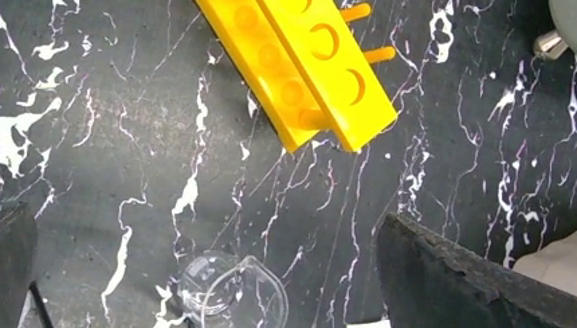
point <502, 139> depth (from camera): 0.532 m
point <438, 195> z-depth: 0.505 m
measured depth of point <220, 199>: 0.420 m
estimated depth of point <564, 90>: 0.561 m
